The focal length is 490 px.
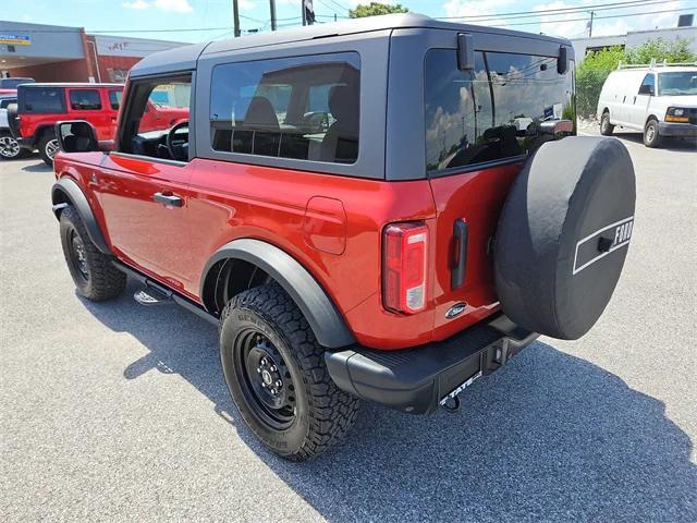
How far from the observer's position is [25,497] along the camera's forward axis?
221cm

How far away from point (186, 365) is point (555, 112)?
8.97ft

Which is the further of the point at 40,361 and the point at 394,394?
the point at 40,361

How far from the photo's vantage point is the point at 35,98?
11.8m

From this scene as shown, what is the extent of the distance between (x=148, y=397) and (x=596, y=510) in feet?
7.97

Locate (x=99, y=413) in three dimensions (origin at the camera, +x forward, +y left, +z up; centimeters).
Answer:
(279, 142, -87)

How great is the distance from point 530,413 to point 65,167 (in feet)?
12.9

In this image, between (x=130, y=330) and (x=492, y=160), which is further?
(x=130, y=330)

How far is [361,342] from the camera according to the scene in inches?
79.0

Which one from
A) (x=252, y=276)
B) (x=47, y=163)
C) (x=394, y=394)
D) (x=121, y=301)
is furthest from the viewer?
(x=47, y=163)

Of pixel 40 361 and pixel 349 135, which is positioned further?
pixel 40 361

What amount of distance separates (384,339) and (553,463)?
45.6 inches

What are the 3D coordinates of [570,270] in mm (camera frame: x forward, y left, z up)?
(1938, -877, -37)

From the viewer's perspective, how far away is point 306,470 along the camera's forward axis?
7.77 ft

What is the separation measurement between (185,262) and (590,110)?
21.9 meters

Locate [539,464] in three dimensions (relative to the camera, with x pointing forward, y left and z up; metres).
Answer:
(2.35, -0.92, -0.97)

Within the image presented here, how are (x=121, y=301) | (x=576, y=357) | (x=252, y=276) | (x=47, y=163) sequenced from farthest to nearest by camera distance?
(x=47, y=163) > (x=121, y=301) > (x=576, y=357) > (x=252, y=276)

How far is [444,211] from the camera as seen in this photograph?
188 cm

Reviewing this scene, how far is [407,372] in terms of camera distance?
1.86m

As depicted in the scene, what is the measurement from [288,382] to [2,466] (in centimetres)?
148

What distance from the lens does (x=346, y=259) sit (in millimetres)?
1909

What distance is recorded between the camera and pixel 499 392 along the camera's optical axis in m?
2.93

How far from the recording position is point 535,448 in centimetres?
246
